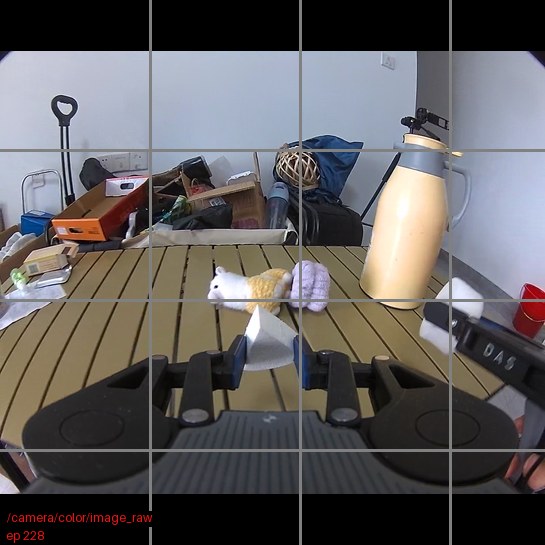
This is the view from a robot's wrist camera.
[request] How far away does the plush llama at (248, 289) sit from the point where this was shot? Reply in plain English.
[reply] The distance from the camera to the plush llama at (248, 289) is 14.8 inches.
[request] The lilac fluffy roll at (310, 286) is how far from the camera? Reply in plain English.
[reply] The distance between the lens and the lilac fluffy roll at (310, 286) is 14.7 inches.
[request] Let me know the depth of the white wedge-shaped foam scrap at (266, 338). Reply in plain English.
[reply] From the lens, the white wedge-shaped foam scrap at (266, 338) is about 5.1 inches away.
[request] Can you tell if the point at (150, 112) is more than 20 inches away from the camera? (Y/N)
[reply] Y
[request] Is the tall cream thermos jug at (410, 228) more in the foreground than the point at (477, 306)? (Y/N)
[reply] N
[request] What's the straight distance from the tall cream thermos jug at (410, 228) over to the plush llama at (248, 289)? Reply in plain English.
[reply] The tall cream thermos jug at (410, 228) and the plush llama at (248, 289) sit about 11.2 inches from each other.
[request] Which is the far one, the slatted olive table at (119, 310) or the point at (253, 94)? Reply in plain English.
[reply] From the camera's viewpoint, the farther of the slatted olive table at (119, 310) and the point at (253, 94) is the point at (253, 94).
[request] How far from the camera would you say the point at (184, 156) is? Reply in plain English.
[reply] From where the picture was taken, the point at (184, 156) is about 39.2 inches away.
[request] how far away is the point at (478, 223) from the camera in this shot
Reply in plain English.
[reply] Looking through the camera, the point at (478, 223) is about 65.7 inches away.
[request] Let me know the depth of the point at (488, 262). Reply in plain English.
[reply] The distance between the lens and the point at (488, 262) is 63.4 inches.
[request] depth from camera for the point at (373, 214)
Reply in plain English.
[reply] By my estimate, the point at (373, 214) is 48.6 inches from the camera.
